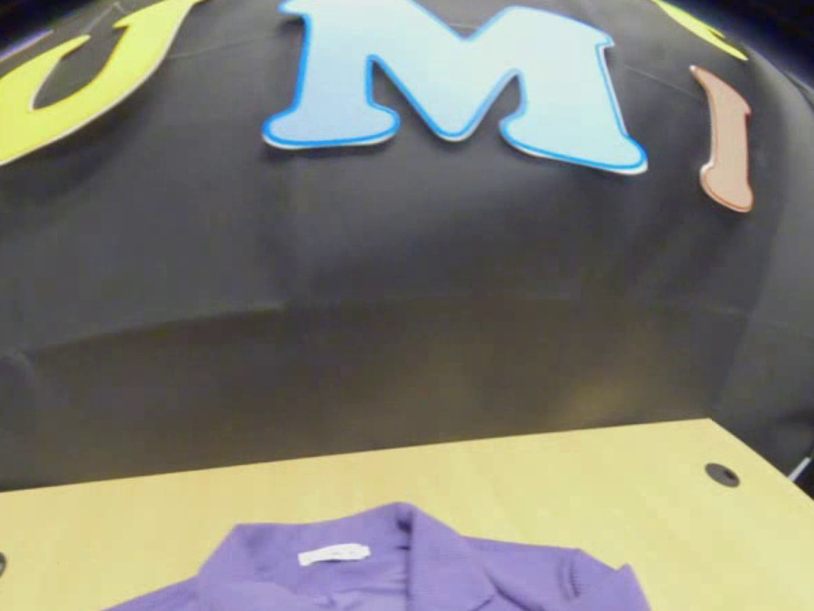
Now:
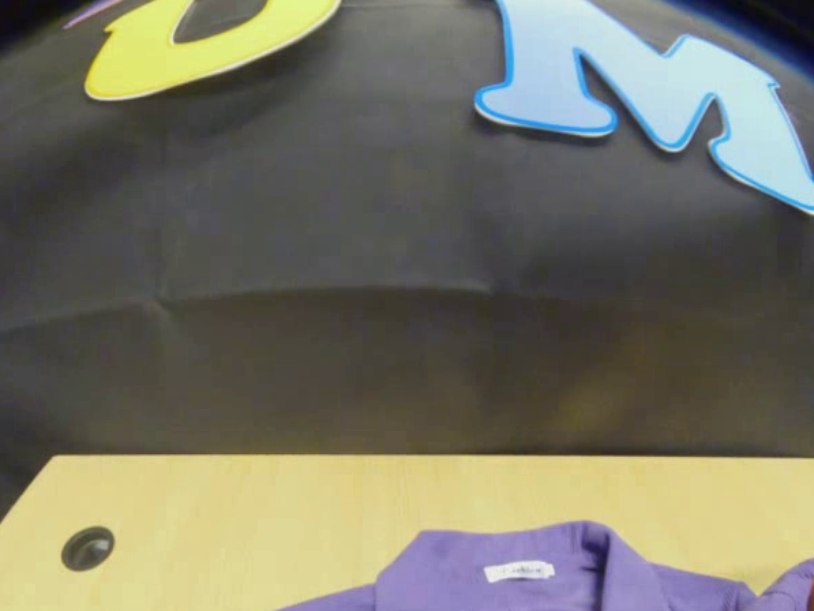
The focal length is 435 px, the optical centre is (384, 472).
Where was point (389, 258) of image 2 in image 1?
[199, 289]
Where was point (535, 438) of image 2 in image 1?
[364, 436]
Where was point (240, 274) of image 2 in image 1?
[84, 319]
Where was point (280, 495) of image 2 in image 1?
[137, 513]
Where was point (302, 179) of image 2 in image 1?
[125, 228]
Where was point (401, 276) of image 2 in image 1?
[211, 303]
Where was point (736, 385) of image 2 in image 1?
[573, 358]
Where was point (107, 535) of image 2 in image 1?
[1, 558]
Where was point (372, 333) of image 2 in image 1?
[194, 358]
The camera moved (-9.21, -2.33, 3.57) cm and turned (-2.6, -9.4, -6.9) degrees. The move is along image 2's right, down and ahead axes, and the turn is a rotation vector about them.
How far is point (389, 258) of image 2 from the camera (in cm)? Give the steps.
In image 1: (199, 289)
Lens distortion: too large to triangulate
Depth ≈ 32.0 cm
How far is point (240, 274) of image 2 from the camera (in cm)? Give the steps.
In image 1: (84, 319)
Lens distortion: too large to triangulate
Depth ≈ 34.0 cm
